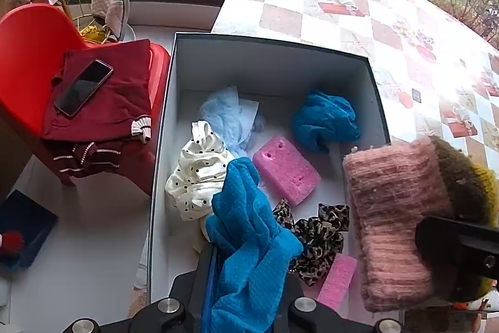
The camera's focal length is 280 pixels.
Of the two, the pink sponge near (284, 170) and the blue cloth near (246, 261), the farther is the pink sponge.
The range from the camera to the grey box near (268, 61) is 27.6 cm.
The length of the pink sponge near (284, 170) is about 7.0 cm.
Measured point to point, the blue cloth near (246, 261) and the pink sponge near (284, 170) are 20.7 cm apart.
